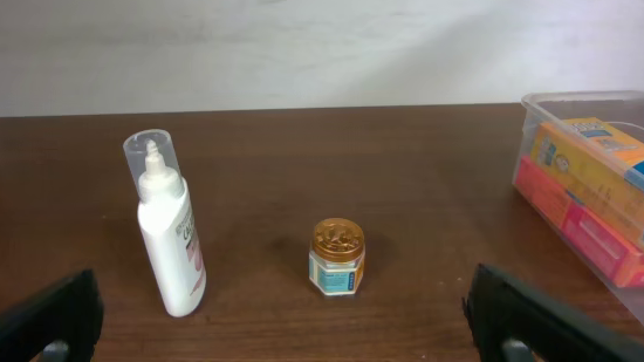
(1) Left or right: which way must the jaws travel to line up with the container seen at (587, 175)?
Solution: Right
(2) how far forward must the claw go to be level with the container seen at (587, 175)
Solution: 20.2 cm
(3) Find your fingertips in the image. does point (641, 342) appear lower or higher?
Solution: Lower
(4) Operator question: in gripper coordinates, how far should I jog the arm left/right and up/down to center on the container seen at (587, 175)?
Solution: Right: 24.9 cm and down: 8.2 cm
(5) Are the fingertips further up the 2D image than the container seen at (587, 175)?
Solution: No
